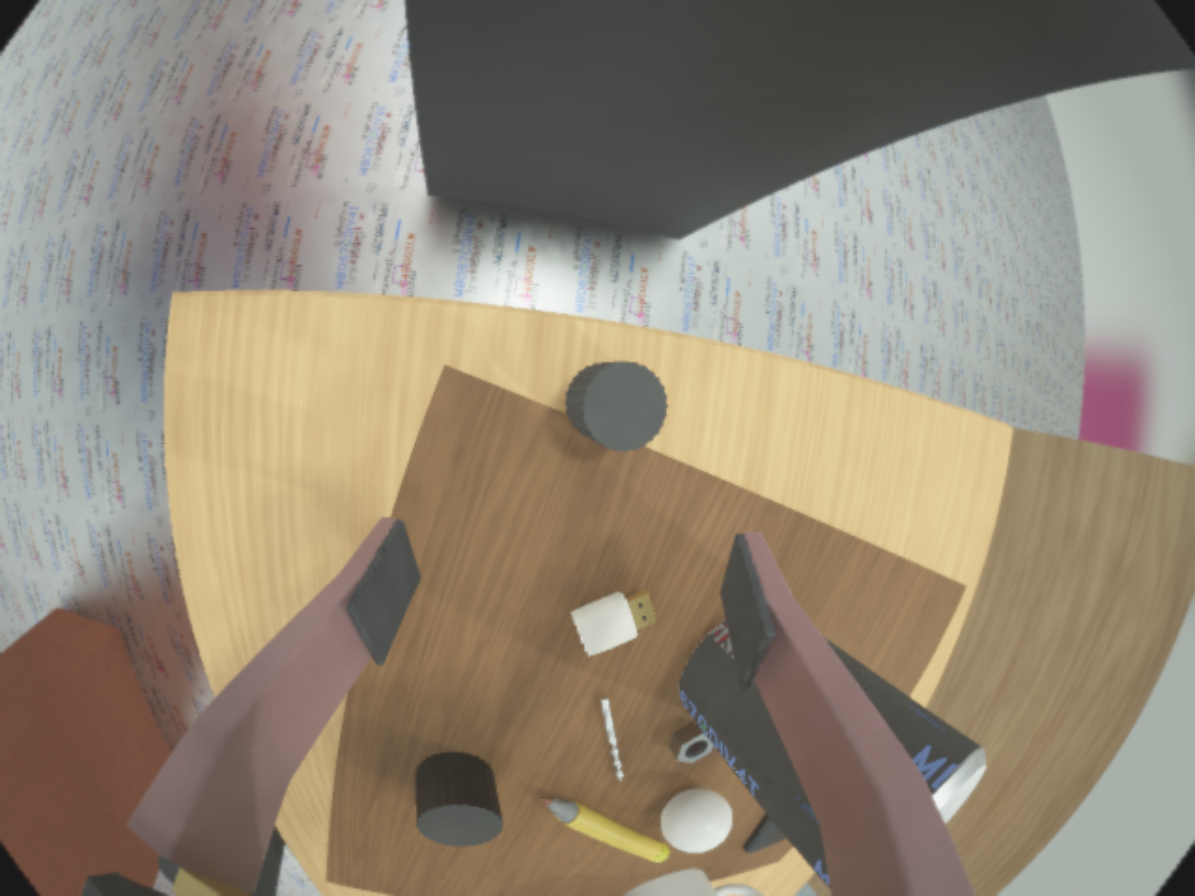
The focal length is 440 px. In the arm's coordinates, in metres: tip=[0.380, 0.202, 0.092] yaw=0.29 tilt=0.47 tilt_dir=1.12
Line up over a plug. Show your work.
Plug: at (613, 620)
Where the gripper would land: (538, 514)
Offset right in the picture ~ 0.025 m
Offset up in the picture ~ -0.039 m
Picture right, in the arm's axes = (cos(yaw), sin(yaw)) = (cos(0.29), sin(0.29)) = (0.958, 0.286)
Picture up, in the arm's axes = (-sin(yaw), cos(yaw)) = (-0.286, 0.958)
Move = offset right * picture right + offset up * picture up = 0.025 * (0.958, 0.286) + (-0.039) * (-0.286, 0.958) = (0.035, -0.030) m
New position = tip + move = (0.380, 0.202) + (0.035, -0.030) = (0.415, 0.172) m
Distance to move = sqrt(0.035**2 + (-0.030)**2) = 0.046 m
Already lined up (within 0.02 m)? 0.046 >= 0.02, so no
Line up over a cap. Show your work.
Cap: at (617, 404)
Where the gripper would land: (538, 514)
Offset right in the picture ~ 0.019 m
Offset up in the picture ~ 0.038 m
Picture right, in the arm's axes = (cos(yaw), sin(yaw)) = (cos(0.29), sin(0.29)) = (0.958, 0.286)
Picture up, in the arm's axes = (-sin(yaw), cos(yaw)) = (-0.286, 0.958)
Move = offset right * picture right + offset up * picture up = 0.019 * (0.958, 0.286) + 0.038 * (-0.286, 0.958) = (0.007, 0.042) m
New position = tip + move = (0.380, 0.202) + (0.007, 0.042) = (0.387, 0.244) m
Distance to move = sqrt(0.007**2 + 0.042**2) = 0.043 m
Already lined up (within 0.02 m)? 0.043 >= 0.02, so no
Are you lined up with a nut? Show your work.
Nut: at (684, 740)
Where the gripper would land: (538, 514)
Offset right in the picture ~ 0.065 m
Offset up in the picture ~ -0.118 m
Picture right, in the arm's axes = (cos(yaw), sin(yaw)) = (cos(0.29), sin(0.29)) = (0.958, 0.286)
Picture up, in the arm's axes = (-sin(yaw), cos(yaw)) = (-0.286, 0.958)
Move = offset right * picture right + offset up * picture up = 0.065 * (0.958, 0.286) + (-0.118) * (-0.286, 0.958) = (0.096, -0.094) m
New position = tip + move = (0.380, 0.202) + (0.096, -0.094) = (0.476, 0.108) m
Distance to move = sqrt(0.096**2 + (-0.094)**2) = 0.134 m
Lined up (within 0.02 m)? 0.134 >= 0.02, so no
